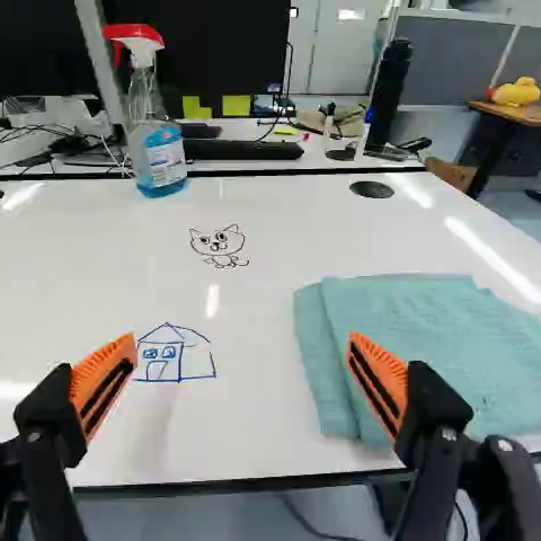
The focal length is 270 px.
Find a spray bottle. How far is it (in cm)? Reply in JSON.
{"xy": [156, 149], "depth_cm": 50.0}
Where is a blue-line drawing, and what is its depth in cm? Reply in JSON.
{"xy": [174, 352], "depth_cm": 26.9}
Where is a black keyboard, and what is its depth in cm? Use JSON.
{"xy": [198, 149], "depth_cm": 70.0}
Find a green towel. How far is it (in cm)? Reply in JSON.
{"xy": [524, 386], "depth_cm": 22.5}
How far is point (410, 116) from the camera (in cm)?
203.5
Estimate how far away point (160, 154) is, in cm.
51.0
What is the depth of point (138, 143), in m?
0.493
